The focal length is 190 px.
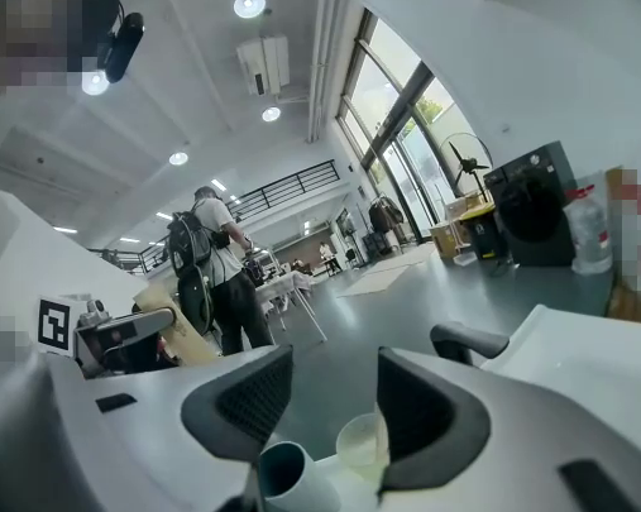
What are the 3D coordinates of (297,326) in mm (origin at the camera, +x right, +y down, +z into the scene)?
(-333, 1018, 2652)

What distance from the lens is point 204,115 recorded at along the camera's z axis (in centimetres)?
434.1

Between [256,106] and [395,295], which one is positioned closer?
[395,295]

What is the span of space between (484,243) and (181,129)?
291.44 inches

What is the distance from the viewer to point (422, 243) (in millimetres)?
4086

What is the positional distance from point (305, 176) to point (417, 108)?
4.205m

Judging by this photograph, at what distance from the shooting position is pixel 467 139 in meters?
1.859

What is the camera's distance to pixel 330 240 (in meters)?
7.731

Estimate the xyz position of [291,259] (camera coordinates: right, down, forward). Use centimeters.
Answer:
(-117.7, 15.2, 768.3)

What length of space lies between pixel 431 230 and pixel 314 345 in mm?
2213

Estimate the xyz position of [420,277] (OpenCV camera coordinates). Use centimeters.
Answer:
(126.7, 27.5, 223.8)

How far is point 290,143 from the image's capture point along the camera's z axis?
604.5 centimetres

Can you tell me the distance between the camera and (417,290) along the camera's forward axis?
76.62 inches

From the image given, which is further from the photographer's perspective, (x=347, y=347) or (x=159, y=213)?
(x=159, y=213)

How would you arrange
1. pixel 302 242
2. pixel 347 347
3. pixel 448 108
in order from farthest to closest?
pixel 302 242 > pixel 448 108 > pixel 347 347

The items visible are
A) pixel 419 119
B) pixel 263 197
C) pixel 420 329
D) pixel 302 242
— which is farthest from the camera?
pixel 302 242

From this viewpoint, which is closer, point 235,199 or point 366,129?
point 366,129

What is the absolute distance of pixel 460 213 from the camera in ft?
6.923

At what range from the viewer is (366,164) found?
4.905 m

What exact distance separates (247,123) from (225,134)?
0.908 metres

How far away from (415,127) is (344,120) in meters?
2.986

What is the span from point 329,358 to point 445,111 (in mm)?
3433

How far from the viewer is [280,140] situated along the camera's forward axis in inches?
230.66
